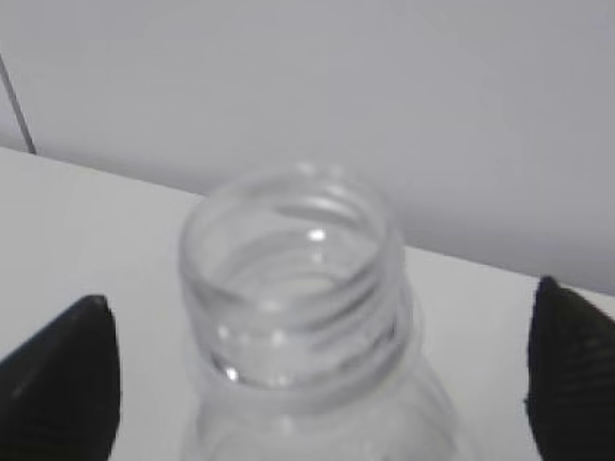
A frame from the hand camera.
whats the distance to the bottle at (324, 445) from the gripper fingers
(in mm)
169 millimeters

